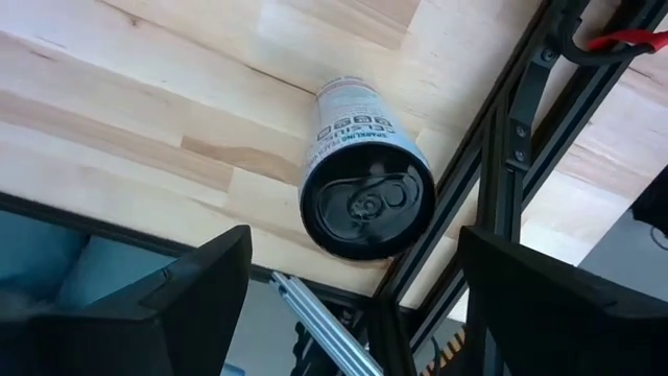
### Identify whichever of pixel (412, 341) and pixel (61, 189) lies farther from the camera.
pixel (412, 341)

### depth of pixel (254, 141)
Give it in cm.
28.6 centimeters

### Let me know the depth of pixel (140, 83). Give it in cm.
26.2 centimeters

